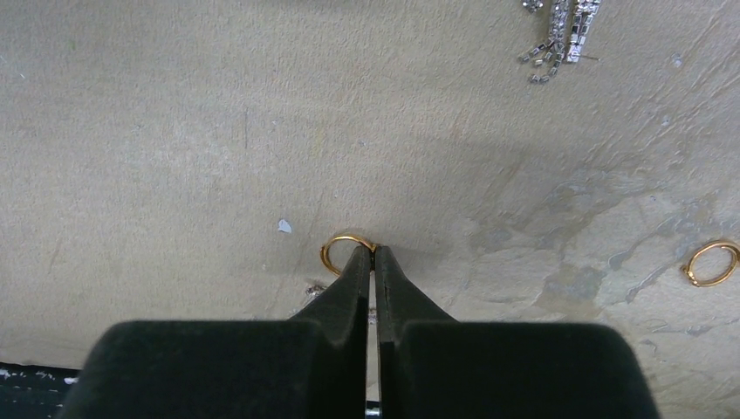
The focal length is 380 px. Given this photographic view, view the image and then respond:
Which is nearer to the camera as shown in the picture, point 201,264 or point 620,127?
point 620,127

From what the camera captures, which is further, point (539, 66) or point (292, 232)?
point (292, 232)

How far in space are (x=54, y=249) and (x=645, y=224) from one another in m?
0.235

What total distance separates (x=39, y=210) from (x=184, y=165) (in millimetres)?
63

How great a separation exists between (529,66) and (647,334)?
0.139 meters

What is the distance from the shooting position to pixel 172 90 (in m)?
0.123

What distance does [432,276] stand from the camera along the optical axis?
0.158 meters

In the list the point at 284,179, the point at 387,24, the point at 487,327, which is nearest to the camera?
the point at 487,327

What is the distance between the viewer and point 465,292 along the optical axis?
0.162 meters

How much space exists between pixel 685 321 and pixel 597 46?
0.438 feet

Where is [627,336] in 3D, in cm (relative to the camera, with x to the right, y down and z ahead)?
(11.6, 5.6, 17.3)

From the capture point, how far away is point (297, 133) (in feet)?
0.426

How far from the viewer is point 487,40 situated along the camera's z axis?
11.6 cm

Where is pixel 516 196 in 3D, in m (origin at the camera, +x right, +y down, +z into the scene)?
(0.052, -0.007, 0.141)

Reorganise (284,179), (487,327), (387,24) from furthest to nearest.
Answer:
(284,179) > (387,24) > (487,327)

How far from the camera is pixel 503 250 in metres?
0.152

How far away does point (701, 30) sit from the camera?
0.115 metres

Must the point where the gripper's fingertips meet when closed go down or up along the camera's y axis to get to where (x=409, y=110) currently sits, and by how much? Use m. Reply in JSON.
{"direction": "up", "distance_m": 0.050}

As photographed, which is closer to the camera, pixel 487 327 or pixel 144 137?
pixel 487 327

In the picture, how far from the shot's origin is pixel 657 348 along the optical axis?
0.177 meters

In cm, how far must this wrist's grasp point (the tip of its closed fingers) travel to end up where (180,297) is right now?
8.7

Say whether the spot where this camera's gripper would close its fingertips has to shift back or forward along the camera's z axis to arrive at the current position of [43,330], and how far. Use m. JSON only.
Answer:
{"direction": "forward", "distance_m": 0.022}

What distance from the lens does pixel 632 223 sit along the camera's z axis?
0.146m

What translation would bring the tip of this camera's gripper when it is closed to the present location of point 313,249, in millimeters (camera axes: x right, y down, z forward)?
(-24, -2, 2)

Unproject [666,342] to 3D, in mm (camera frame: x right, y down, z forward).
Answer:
(135, 59, 175)

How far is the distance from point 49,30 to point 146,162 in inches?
1.81

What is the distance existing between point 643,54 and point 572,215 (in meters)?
0.058
